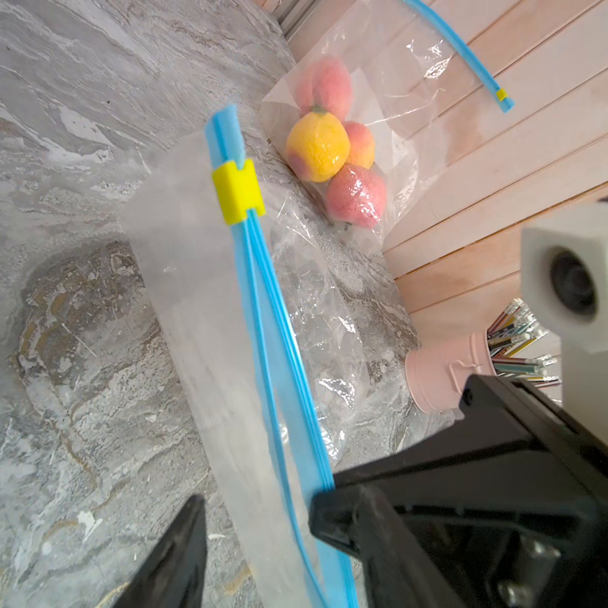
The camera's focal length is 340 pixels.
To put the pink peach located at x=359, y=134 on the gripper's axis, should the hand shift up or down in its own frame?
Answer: up
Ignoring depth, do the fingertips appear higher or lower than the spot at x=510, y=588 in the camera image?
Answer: higher
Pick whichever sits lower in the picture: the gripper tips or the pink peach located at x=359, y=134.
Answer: the gripper tips
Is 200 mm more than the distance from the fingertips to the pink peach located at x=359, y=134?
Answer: no
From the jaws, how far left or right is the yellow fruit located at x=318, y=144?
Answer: 38 mm right
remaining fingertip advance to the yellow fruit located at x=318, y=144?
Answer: 361 mm
